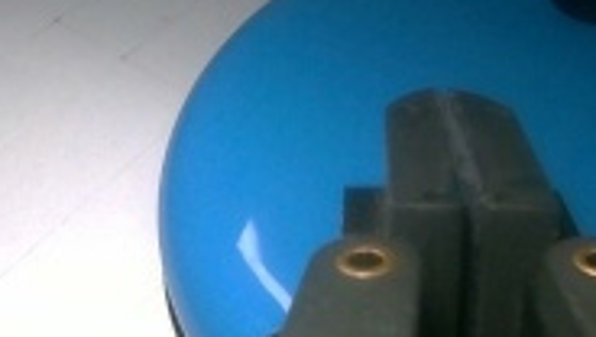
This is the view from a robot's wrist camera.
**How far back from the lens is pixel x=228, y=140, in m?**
0.133 meters.

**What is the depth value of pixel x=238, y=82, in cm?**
14.2 centimeters.

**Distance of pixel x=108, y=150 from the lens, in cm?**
17.3 centimeters.

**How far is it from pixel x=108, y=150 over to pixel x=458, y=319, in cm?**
11.3 centimeters.

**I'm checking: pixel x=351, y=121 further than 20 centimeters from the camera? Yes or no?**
No.

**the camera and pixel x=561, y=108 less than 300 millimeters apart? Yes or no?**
Yes.

